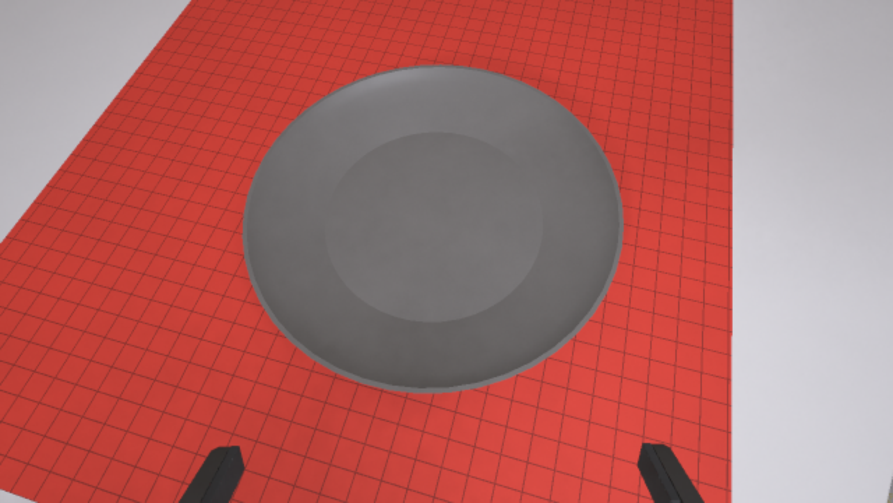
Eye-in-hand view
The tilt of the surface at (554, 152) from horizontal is 25°.
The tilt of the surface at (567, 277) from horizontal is 25°.
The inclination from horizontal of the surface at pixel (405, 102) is 25°.
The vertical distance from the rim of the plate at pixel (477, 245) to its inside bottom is 21 mm.
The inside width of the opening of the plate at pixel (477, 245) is 220 mm.
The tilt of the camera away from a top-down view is 26°.
